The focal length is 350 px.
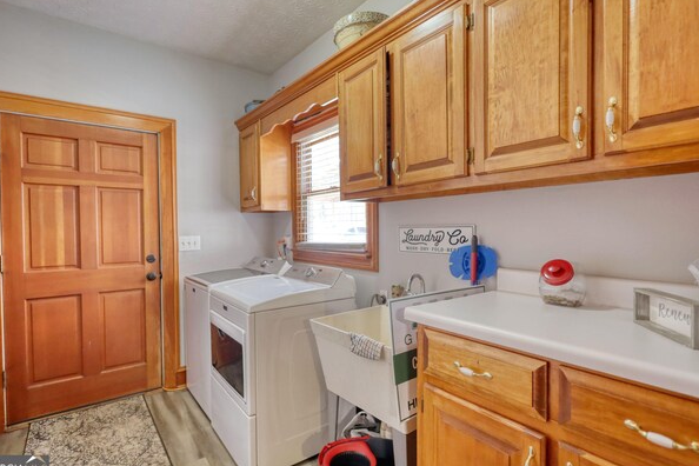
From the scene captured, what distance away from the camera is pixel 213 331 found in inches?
85.6

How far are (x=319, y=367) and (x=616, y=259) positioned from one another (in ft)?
4.83

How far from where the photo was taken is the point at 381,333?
1811mm

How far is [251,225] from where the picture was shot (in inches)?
124

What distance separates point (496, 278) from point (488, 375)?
64 cm

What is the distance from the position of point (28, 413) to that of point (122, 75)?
238 centimetres

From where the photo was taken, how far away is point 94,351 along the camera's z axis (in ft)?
8.23

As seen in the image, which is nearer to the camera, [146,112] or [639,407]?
[639,407]

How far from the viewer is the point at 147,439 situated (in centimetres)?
211

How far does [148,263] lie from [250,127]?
1313mm

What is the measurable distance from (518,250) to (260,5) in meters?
2.09

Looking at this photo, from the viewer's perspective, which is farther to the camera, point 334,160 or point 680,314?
point 334,160

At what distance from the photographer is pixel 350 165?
1.76 m

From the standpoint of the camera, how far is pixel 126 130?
260 cm

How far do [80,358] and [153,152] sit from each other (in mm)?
1558

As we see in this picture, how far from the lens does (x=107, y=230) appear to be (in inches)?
100

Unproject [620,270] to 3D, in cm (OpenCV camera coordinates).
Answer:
(89, 12, 115)

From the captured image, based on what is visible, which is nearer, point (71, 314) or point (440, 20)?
point (440, 20)

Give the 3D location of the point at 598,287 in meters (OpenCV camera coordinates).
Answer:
(0.84, 0.18, 1.18)

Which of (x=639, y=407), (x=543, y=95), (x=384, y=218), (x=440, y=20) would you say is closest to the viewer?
(x=639, y=407)

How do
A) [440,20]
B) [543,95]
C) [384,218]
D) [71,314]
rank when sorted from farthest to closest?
[71,314]
[384,218]
[440,20]
[543,95]

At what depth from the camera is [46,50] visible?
90.7 inches

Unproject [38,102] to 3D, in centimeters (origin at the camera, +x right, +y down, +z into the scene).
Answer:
(-202, -85, 228)
